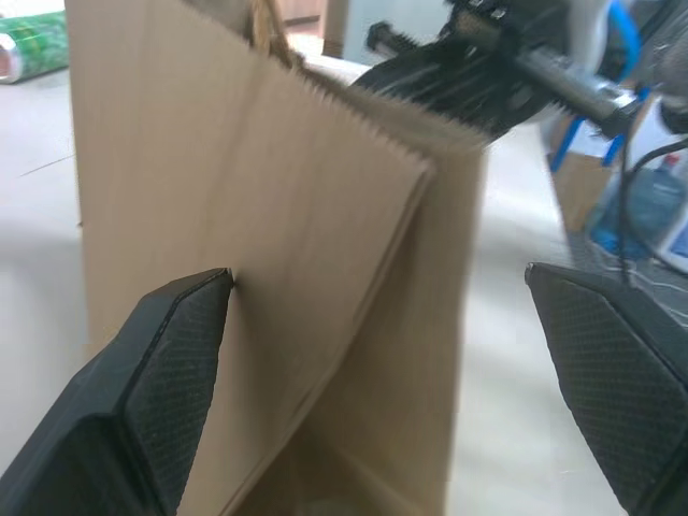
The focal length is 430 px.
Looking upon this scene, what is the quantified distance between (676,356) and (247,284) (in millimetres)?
78

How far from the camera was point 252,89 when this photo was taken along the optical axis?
0.281 ft

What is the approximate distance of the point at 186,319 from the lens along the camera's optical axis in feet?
0.242

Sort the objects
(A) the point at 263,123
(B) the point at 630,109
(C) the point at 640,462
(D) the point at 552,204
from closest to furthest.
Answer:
(C) the point at 640,462
(A) the point at 263,123
(B) the point at 630,109
(D) the point at 552,204

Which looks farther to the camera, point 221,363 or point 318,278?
point 221,363

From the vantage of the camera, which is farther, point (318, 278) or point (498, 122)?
point (498, 122)

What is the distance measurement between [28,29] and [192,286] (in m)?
0.506

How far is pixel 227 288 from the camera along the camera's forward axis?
0.091m

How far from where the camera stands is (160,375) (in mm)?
64

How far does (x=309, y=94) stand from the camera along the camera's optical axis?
0.076 metres

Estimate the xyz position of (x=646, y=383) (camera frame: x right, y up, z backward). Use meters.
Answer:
(0.046, -0.019, -0.063)

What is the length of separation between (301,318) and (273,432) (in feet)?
0.087

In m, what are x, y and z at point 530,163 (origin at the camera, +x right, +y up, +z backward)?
(0.218, 0.109, -0.493)

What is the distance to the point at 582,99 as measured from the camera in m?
0.147

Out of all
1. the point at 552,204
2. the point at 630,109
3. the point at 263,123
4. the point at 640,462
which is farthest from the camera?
the point at 552,204

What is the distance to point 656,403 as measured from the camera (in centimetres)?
6.1

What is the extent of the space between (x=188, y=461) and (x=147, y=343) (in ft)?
0.076

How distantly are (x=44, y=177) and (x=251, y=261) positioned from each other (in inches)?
11.33

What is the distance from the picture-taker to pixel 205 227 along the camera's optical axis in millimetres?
104

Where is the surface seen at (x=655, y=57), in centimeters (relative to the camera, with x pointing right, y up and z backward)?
(16.8, 10.7, -22.5)

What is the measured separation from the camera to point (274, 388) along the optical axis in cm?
8.9

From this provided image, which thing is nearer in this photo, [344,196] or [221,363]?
[344,196]

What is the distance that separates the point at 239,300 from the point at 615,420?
0.077 meters
